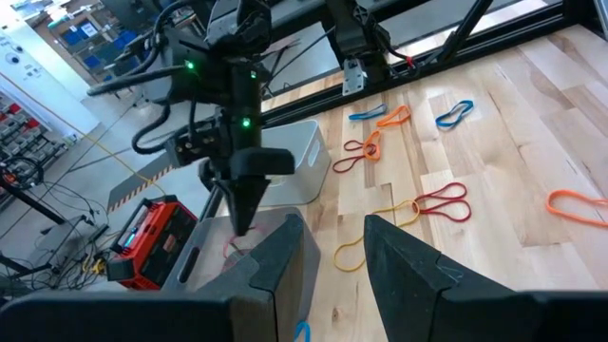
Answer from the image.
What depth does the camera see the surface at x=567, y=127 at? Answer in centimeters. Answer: 41 centimetres
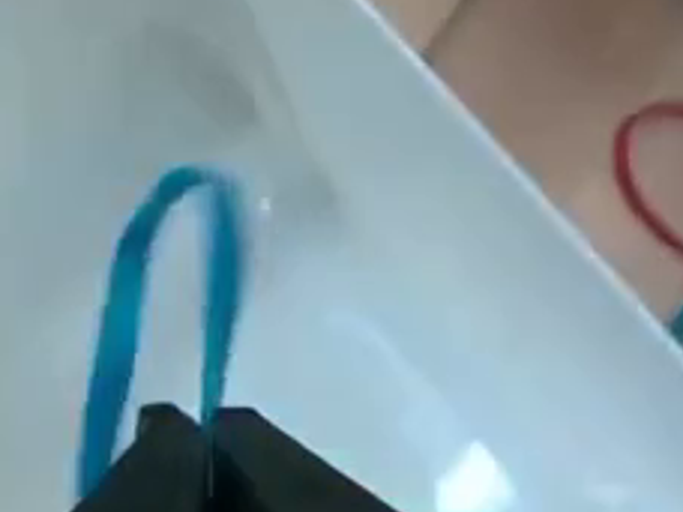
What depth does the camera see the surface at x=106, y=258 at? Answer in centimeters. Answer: 23 centimetres
